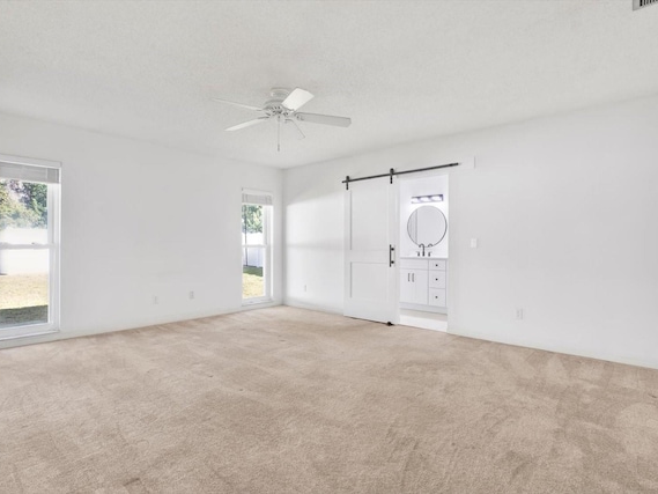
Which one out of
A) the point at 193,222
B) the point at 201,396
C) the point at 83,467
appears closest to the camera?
the point at 83,467

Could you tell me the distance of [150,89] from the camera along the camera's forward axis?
353 cm

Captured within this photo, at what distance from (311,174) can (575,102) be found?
4226 millimetres

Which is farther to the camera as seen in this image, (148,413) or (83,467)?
(148,413)

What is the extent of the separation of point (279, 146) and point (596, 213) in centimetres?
404

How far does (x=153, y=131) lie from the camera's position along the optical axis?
192 inches

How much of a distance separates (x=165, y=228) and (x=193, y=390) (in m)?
3.28

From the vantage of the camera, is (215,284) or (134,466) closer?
(134,466)

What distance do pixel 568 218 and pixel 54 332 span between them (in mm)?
6281

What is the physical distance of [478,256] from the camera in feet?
15.5

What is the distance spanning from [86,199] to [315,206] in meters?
3.52

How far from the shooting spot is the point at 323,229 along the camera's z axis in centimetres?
669

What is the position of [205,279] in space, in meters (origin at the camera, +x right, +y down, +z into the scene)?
(-2.06, 0.54, 6.16)

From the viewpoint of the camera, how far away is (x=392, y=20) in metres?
2.42

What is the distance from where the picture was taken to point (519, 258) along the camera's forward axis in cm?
439

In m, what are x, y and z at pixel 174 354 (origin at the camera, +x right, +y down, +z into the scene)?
(-1.71, 1.19, 4.08)

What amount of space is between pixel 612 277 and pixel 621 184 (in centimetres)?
96

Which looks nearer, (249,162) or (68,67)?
(68,67)

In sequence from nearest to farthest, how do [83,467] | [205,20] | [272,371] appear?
[83,467]
[205,20]
[272,371]

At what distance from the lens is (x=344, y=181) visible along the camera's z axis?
631cm

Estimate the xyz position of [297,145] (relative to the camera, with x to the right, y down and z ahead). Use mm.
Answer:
(-466, -1524, 5507)

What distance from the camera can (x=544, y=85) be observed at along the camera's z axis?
11.1 ft

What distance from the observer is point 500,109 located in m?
4.00
